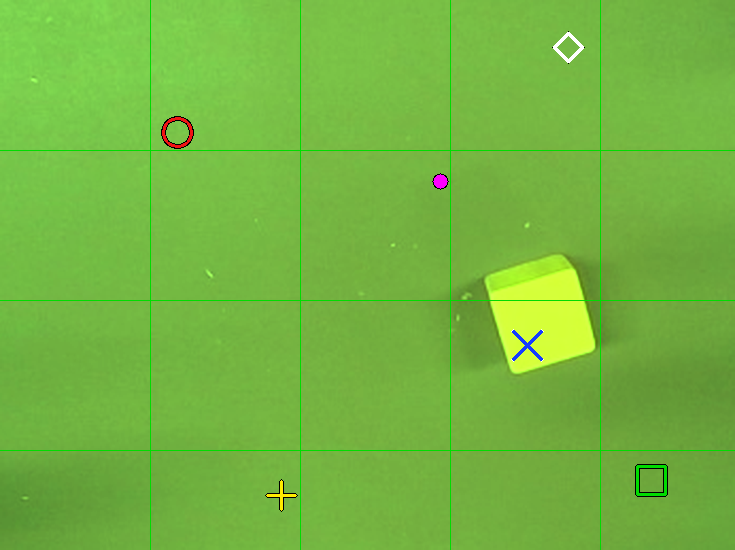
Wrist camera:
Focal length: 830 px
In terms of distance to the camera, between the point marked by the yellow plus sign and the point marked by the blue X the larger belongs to the point marked by the yellow plus sign.
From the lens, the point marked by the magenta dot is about 48.1 cm away.
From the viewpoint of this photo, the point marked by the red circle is 48.7 cm away.
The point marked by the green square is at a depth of 51.0 cm.
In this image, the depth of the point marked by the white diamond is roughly 45.8 cm.
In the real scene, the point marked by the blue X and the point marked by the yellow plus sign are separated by 19.6 cm, point to point.
